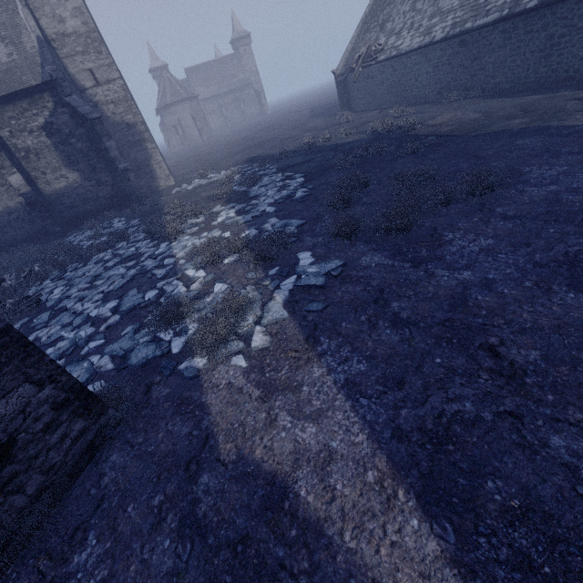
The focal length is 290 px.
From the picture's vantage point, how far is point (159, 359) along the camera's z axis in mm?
5000

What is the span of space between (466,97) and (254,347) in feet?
61.4

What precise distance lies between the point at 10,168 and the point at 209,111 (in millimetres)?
61374

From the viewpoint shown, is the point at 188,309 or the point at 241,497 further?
the point at 188,309

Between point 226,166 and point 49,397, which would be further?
point 226,166

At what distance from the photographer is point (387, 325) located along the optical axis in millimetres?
4102

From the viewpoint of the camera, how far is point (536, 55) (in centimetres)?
1220

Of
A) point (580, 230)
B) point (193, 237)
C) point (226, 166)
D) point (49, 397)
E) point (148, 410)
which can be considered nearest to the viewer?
point (49, 397)

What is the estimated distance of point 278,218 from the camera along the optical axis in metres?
8.98

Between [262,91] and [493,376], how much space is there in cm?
8338

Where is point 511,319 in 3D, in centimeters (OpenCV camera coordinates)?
(271, 34, 359)

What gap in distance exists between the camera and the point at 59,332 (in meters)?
6.77

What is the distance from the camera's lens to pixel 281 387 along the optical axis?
377 centimetres

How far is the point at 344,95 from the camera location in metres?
24.6

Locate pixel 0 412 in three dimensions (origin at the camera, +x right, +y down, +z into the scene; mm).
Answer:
(-2931, 1215, 2936)

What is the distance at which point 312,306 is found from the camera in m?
4.86

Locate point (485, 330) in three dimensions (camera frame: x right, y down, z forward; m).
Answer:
(2.37, 0.47, 3.58)

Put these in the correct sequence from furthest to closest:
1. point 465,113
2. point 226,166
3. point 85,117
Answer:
point 226,166 > point 85,117 > point 465,113

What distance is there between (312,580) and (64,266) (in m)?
13.1

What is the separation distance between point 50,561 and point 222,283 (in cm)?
458

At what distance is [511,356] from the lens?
321 cm

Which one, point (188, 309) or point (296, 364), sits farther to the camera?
point (188, 309)

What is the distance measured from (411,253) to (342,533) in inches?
172
